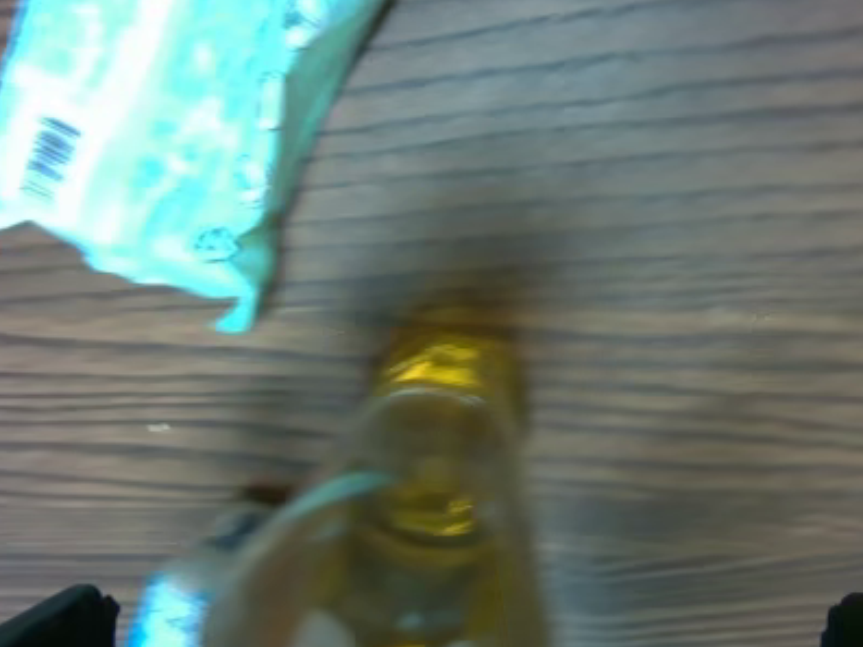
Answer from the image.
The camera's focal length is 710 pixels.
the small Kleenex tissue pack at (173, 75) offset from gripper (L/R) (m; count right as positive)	-0.072
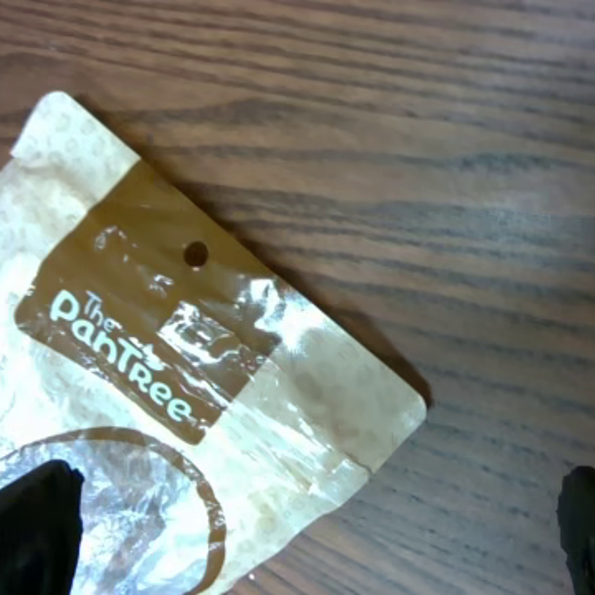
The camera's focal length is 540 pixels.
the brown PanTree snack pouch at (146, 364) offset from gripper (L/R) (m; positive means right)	-0.055
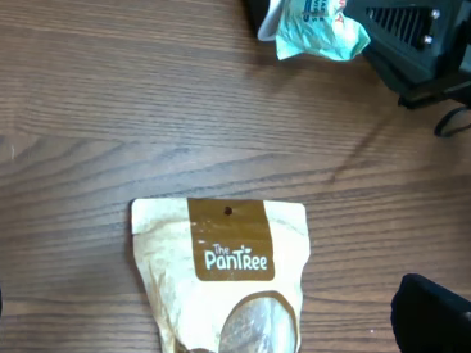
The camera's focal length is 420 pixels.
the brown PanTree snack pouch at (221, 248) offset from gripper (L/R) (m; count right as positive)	+0.021
